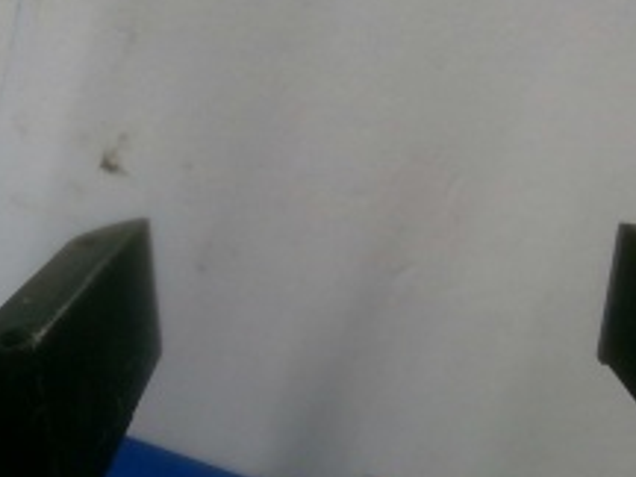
Give me the range from the camera to point (148, 398). Use cm.
Answer:
The z-distance from the camera to point (148, 398) is 21.1cm.
From where this photo was taken, how far away is point (496, 387), in cm?
Answer:
Along the camera's viewing axis, point (496, 387) is 20.0cm out.
Measure point (98, 201) to point (148, 398), straight line. Use cm.
Answer:
Measured in 3D, the distance from point (98, 201) to point (148, 398) is 6.7cm.
